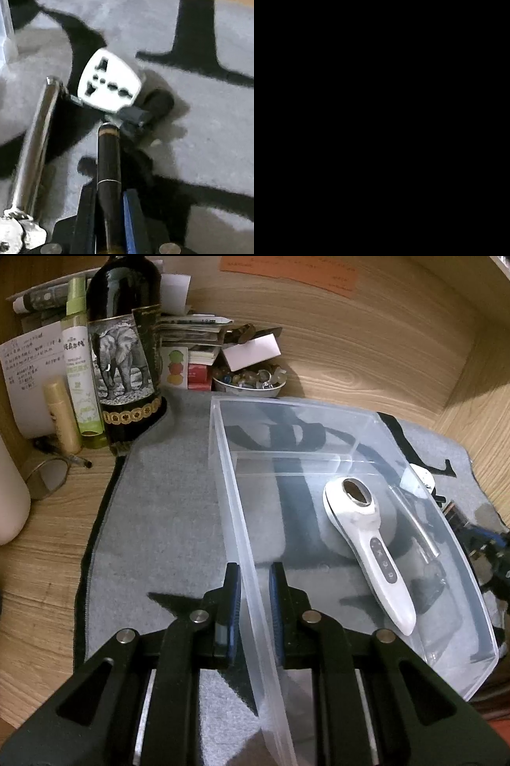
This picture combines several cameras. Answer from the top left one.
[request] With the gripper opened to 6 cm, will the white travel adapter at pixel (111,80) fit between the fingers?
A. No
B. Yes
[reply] B
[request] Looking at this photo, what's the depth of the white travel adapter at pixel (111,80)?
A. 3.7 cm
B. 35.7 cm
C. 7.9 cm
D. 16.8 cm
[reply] D
